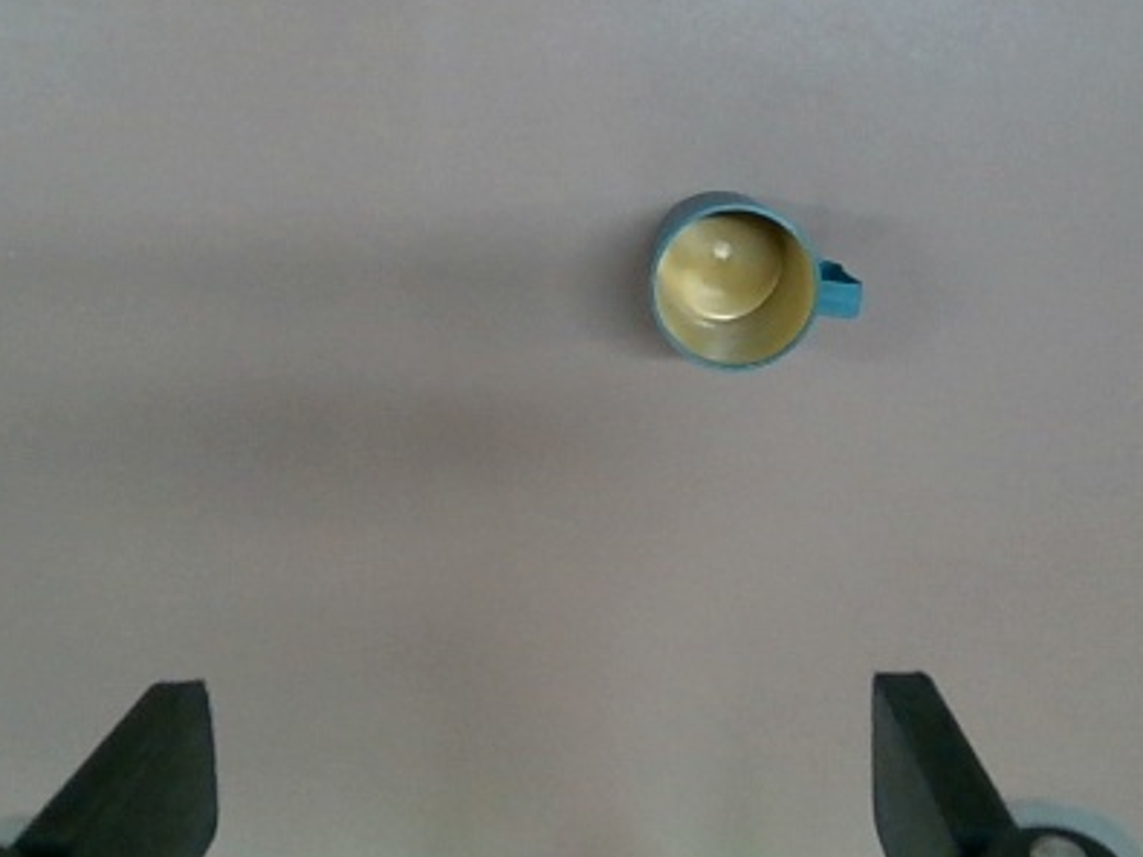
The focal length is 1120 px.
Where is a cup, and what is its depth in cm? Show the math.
Position in the image: (742, 285)
Endpoints: (682, 351), (796, 227)
Size in the image = sqrt((796 - 682)**2 + (351 - 227)**2) = 168 px
True size ~ 9.1 cm
Distance from the camera = focal length * true size / size in the image = 1120 * 9.1 / 168 = 60.7 cm
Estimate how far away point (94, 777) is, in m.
0.124
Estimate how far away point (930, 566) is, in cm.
65.7
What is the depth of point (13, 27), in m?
0.618
